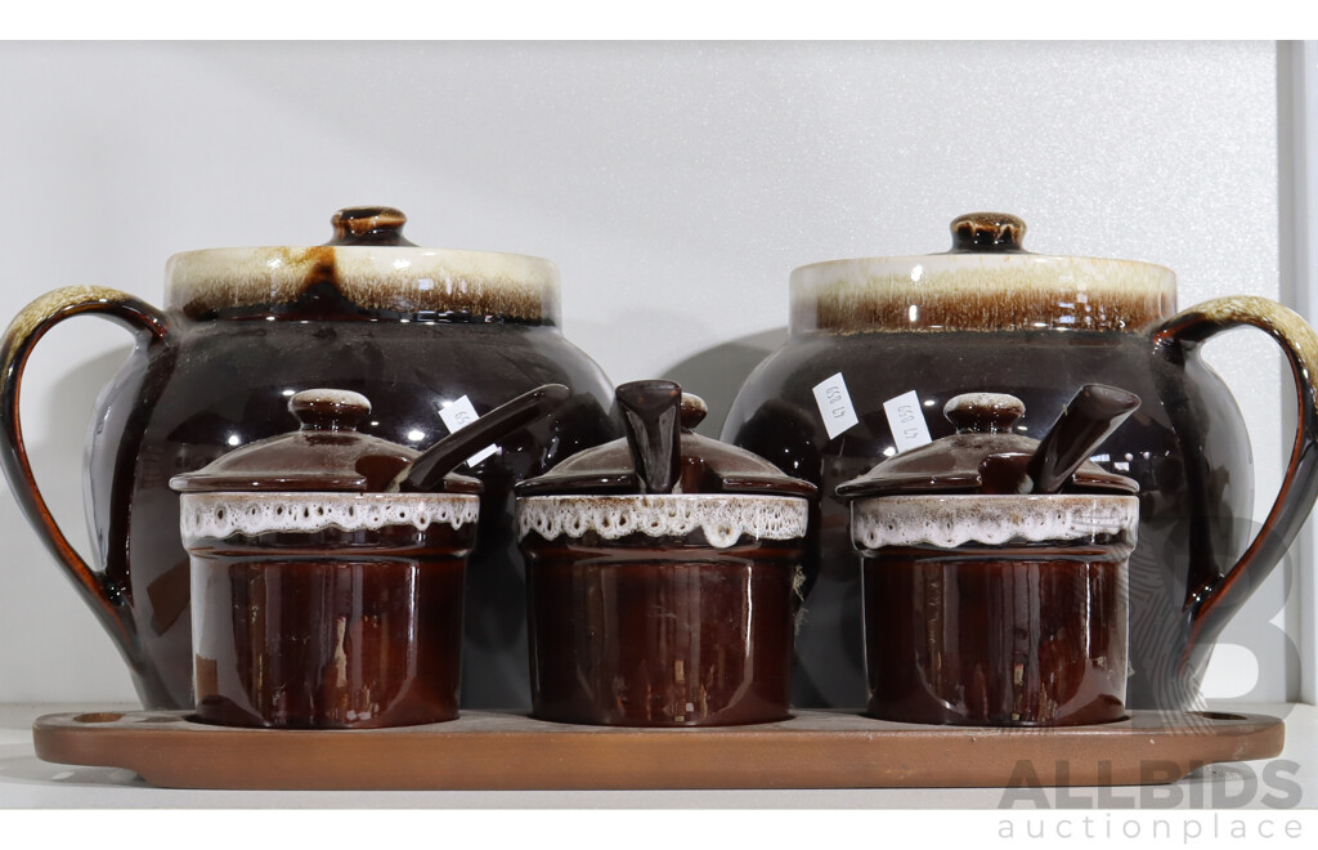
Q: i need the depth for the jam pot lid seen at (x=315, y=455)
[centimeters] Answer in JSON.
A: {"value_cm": 73.7}
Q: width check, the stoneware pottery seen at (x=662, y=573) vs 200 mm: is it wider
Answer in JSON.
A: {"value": false}
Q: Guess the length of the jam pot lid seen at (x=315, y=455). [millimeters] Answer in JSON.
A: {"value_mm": 99}
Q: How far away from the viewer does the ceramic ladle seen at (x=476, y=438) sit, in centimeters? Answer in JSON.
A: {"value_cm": 73.1}
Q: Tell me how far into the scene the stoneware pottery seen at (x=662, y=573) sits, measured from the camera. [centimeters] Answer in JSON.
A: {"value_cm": 73.0}
